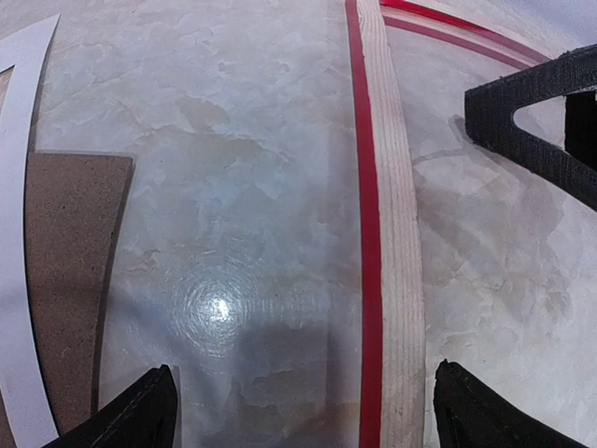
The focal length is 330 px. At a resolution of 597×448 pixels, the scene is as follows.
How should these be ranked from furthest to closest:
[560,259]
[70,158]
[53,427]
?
[560,259]
[70,158]
[53,427]

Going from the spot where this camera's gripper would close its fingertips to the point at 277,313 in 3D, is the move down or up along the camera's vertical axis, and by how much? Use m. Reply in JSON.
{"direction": "up", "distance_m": 0.019}

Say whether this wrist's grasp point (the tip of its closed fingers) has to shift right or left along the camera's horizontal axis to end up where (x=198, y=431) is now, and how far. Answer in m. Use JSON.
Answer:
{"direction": "left", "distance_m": 0.036}

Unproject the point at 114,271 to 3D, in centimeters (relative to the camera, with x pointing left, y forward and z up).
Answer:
(7.0, 11.0, -1.8)

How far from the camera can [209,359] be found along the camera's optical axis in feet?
0.346

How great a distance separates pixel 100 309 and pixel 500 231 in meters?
0.177

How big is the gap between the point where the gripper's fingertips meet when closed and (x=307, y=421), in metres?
0.020

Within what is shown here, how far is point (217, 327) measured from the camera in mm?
110

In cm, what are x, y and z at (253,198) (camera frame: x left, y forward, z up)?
(1.8, 12.8, 1.0)

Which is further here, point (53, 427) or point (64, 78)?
point (64, 78)

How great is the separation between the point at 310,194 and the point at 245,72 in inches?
2.89

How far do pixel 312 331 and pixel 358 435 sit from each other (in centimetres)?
4.4

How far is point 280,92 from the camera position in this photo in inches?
5.87

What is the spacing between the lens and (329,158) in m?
0.140

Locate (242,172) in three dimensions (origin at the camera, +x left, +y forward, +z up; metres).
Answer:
(0.023, 0.132, 0.021)

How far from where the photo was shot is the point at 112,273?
0.110 m

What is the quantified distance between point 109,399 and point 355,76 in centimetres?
17.9

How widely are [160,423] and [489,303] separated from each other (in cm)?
13.7

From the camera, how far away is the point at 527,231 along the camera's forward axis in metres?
0.144

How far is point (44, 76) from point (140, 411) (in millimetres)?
184

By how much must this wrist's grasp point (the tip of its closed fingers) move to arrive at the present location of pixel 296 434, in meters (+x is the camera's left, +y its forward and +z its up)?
(0.002, 0.006, -0.023)

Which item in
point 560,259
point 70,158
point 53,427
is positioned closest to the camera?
point 53,427

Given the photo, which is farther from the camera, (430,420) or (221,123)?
(221,123)

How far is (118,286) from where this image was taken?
4.28 inches

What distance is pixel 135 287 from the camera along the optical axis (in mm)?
110

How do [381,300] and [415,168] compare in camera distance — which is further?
[415,168]

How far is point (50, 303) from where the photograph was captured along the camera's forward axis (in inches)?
3.83
